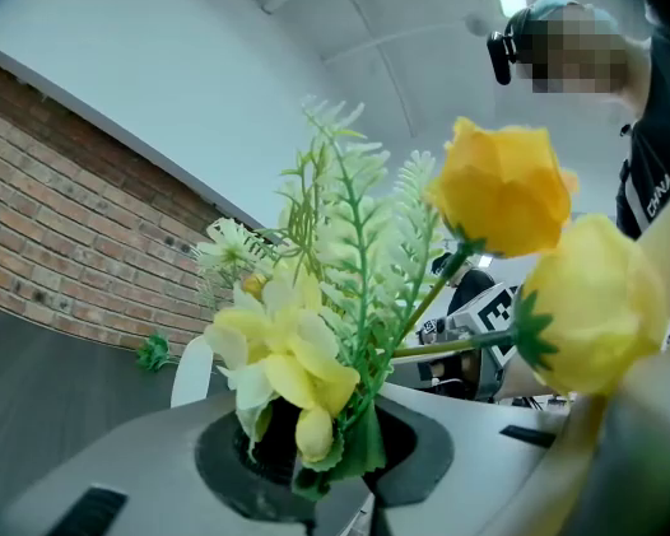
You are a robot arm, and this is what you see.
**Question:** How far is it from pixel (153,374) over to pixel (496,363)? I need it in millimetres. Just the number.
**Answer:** 783

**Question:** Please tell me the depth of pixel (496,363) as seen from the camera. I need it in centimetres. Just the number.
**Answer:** 14.4

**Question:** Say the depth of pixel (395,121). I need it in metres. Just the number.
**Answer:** 1.764

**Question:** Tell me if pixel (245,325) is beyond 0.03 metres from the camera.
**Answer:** yes

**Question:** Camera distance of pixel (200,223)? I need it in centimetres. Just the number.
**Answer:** 71.5

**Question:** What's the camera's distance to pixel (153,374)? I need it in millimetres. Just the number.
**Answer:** 386

